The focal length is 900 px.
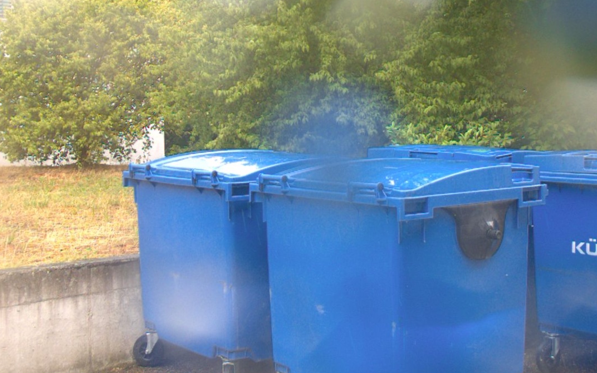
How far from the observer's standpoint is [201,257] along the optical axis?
5211mm

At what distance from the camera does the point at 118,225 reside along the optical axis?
806 centimetres

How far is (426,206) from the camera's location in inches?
155

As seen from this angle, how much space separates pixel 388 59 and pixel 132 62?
5.78 metres

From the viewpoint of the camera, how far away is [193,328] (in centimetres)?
550

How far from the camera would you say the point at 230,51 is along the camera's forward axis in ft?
32.9

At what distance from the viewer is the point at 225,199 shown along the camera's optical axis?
16.4 ft

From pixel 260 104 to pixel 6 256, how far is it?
17.7ft

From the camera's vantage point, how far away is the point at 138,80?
14387mm

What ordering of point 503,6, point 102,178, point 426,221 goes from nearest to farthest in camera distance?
point 426,221 < point 503,6 < point 102,178

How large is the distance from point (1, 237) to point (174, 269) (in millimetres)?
2638

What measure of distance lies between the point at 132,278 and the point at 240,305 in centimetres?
112

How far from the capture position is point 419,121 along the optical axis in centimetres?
932

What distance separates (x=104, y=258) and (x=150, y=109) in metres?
9.01

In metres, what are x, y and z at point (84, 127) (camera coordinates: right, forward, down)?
(-3.48, 14.63, -0.92)

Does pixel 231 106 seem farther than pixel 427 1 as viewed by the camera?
Yes

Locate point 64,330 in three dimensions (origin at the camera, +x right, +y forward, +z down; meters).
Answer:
(-1.42, 5.55, 0.84)

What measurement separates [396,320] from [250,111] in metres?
7.39

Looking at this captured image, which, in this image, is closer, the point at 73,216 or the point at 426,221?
the point at 426,221

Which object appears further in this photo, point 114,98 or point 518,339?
point 114,98

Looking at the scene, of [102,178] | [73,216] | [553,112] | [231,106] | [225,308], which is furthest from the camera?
[102,178]

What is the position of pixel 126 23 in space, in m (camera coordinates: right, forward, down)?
(-2.79, 14.53, -2.52)

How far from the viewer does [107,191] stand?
1170 centimetres
